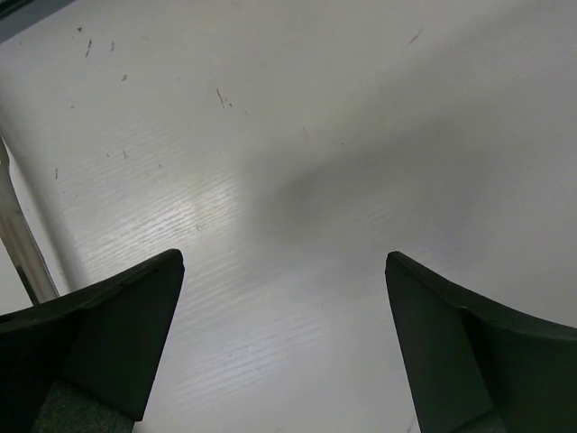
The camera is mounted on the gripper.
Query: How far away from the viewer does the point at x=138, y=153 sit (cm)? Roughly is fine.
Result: 22 cm.
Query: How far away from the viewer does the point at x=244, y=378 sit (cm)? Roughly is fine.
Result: 24 cm.
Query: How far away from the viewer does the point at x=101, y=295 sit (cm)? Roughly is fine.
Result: 9 cm.
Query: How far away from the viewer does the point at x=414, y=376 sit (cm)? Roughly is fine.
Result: 11 cm.
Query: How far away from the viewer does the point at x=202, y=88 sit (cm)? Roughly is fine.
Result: 22 cm.
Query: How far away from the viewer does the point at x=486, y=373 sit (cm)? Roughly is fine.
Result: 7 cm.
